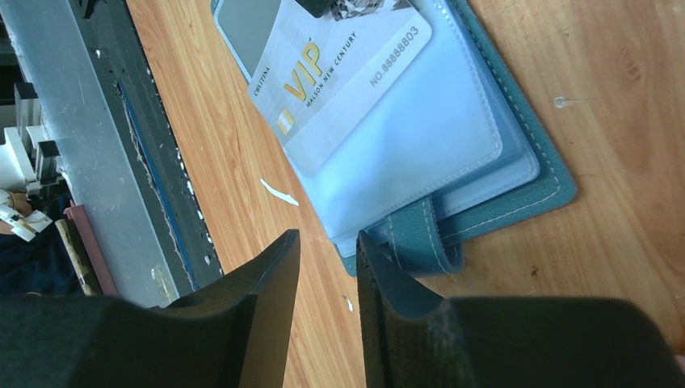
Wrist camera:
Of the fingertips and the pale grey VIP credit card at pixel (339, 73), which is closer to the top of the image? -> the pale grey VIP credit card at pixel (339, 73)
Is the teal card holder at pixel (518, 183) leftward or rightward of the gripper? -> right
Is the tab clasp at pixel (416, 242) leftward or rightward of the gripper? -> right
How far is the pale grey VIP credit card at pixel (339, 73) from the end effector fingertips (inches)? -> 2.6
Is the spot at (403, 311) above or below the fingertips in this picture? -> below
